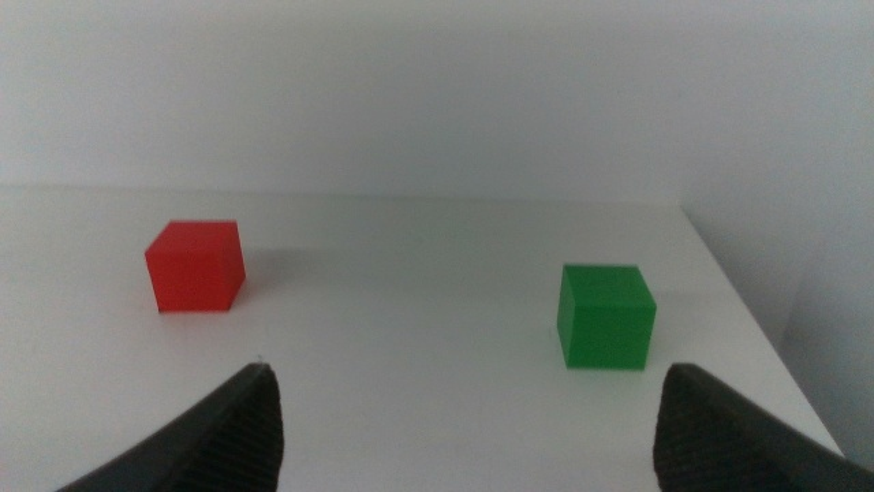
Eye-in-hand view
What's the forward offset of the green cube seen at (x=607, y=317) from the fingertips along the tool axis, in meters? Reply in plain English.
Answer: Looks like 0.239 m.
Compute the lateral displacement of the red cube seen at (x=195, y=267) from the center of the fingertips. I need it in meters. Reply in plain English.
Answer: 0.175 m left, roughly.
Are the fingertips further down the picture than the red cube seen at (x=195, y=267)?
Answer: Yes.
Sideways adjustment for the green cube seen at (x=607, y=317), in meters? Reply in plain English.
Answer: Looks like 0.097 m right.
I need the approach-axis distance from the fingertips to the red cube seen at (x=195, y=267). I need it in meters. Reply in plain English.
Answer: Looks like 0.300 m.
